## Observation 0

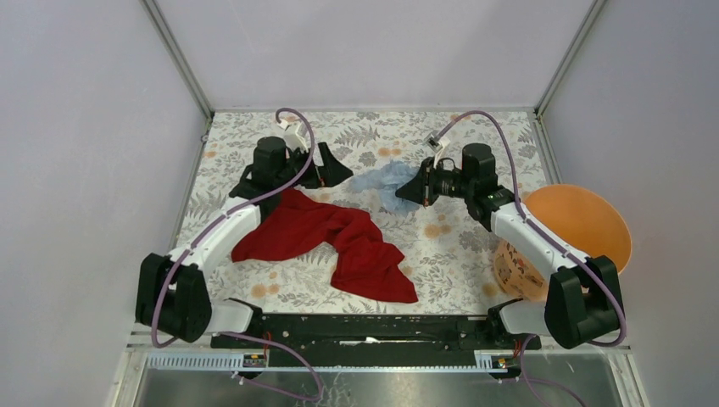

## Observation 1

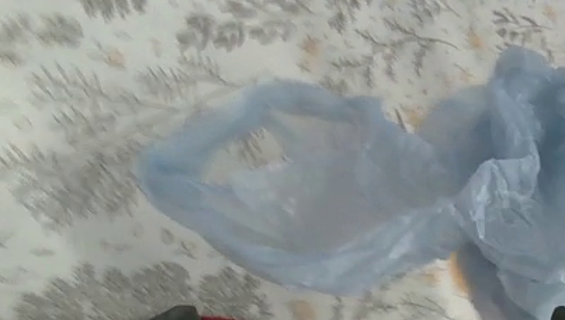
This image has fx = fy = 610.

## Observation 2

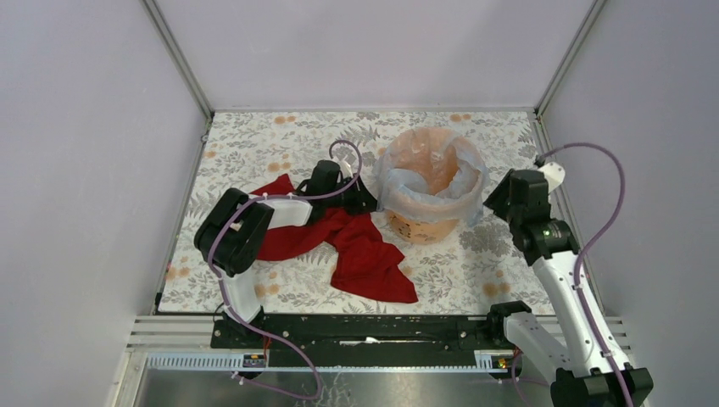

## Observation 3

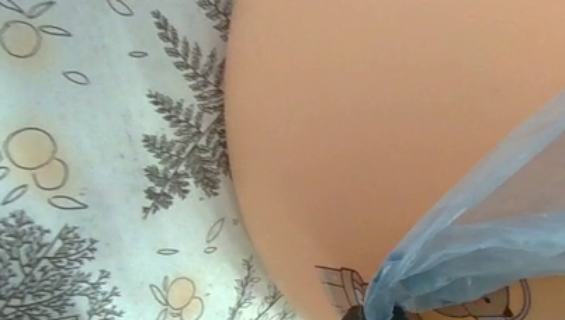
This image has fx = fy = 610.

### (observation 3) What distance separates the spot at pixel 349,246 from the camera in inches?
6.5

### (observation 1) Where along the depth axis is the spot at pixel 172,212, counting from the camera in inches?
13.2

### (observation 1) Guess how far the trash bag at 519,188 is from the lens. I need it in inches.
8.1

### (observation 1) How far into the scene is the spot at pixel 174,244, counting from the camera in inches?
13.3

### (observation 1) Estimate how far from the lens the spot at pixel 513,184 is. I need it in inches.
8.0

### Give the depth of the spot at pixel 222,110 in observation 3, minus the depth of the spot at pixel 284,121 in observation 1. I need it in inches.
-8.0

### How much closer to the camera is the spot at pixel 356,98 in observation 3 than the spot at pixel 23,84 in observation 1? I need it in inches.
7.0

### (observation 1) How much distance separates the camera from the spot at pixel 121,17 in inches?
14.3

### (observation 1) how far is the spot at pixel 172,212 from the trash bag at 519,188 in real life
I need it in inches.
7.6

